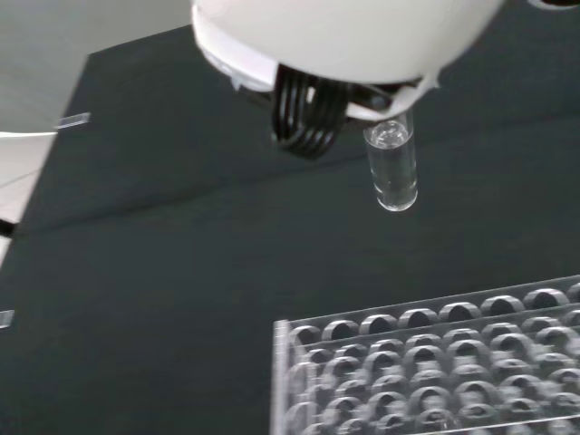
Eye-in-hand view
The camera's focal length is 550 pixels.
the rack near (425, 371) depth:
38.7 cm.
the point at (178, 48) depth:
75.5 cm.
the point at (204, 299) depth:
48.2 cm.
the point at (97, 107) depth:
72.2 cm.
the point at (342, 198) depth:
50.8 cm.
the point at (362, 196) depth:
50.3 cm.
